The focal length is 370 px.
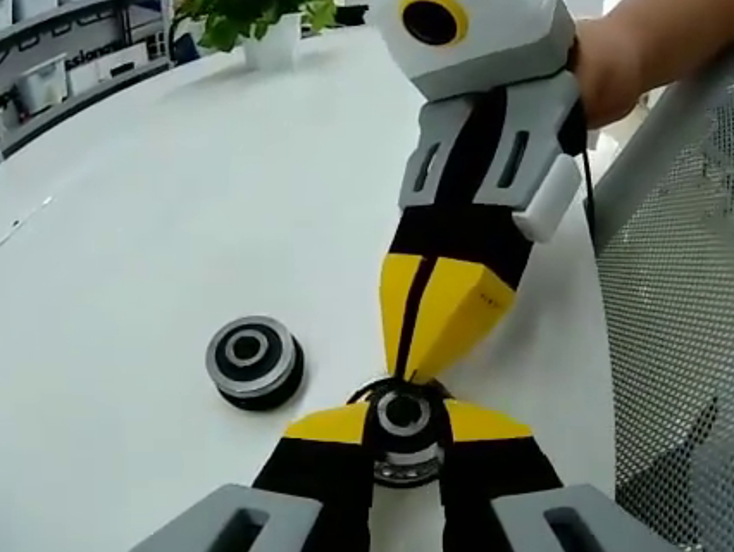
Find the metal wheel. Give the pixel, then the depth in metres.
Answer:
(402, 439), 0.121 metres

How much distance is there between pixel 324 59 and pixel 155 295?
29.96 inches

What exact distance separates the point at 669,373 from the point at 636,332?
0.04 m

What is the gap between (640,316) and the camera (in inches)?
7.04

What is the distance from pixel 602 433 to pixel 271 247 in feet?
0.71

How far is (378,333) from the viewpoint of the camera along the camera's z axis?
180mm

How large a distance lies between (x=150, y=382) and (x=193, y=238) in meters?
0.12

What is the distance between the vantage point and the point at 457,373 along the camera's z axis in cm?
16.1

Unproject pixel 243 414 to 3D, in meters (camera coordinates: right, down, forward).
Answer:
(-0.057, 0.063, 0.149)

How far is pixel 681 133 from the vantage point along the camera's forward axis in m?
0.18

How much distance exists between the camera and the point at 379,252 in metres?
0.23

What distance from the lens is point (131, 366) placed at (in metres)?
0.17

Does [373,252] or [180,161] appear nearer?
[373,252]

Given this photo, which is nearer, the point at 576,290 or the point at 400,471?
the point at 400,471

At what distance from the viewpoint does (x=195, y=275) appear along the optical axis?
0.22 meters

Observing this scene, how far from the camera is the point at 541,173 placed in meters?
0.11

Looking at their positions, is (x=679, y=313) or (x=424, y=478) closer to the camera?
(x=424, y=478)

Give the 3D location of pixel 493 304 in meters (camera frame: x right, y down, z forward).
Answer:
(0.043, 0.010, 0.121)
